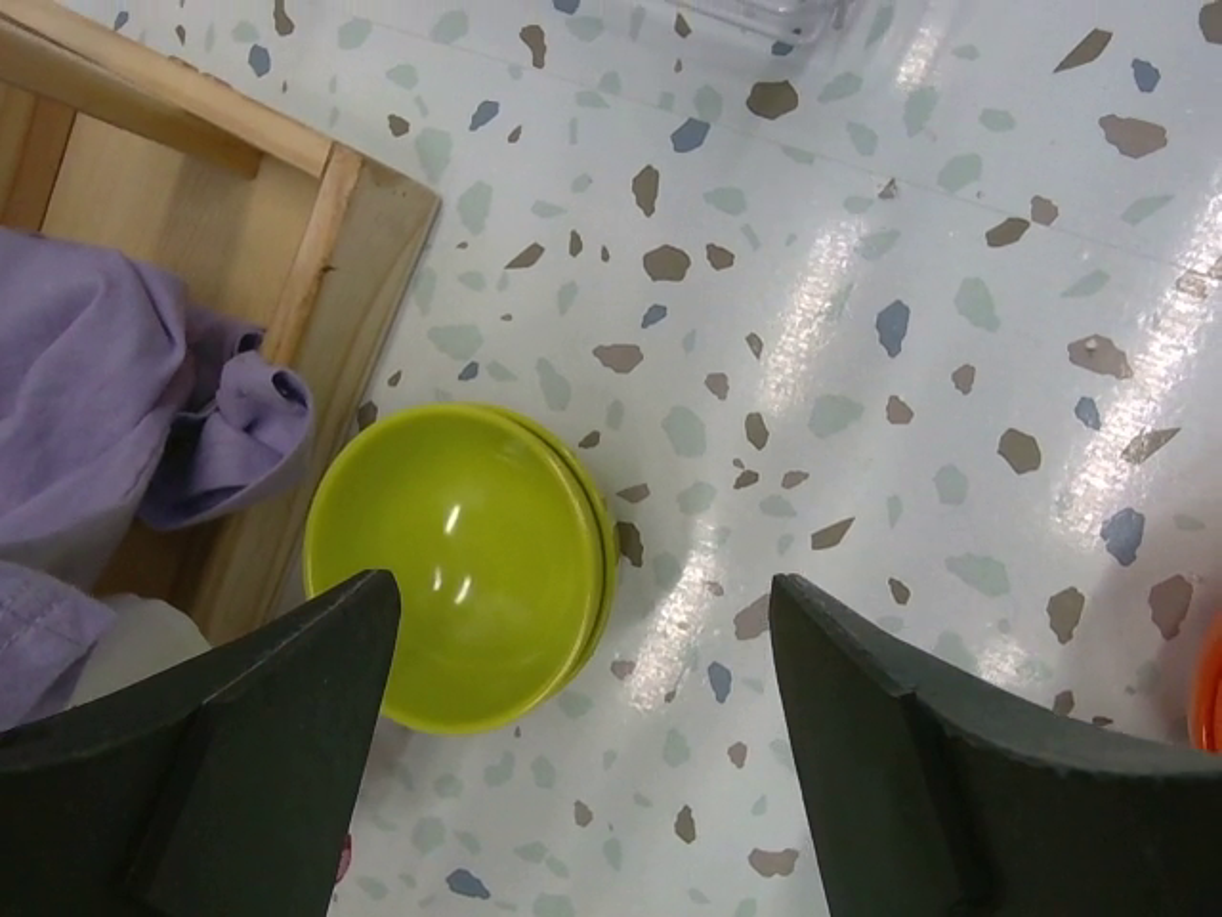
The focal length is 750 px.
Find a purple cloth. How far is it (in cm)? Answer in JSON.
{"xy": [117, 383], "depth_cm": 26.5}
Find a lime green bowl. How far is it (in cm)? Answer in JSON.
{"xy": [459, 575], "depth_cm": 29.0}
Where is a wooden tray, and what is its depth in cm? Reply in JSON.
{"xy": [287, 289], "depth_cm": 28.4}
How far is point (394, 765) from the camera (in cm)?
34.2
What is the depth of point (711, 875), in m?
0.295
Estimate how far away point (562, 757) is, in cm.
31.4
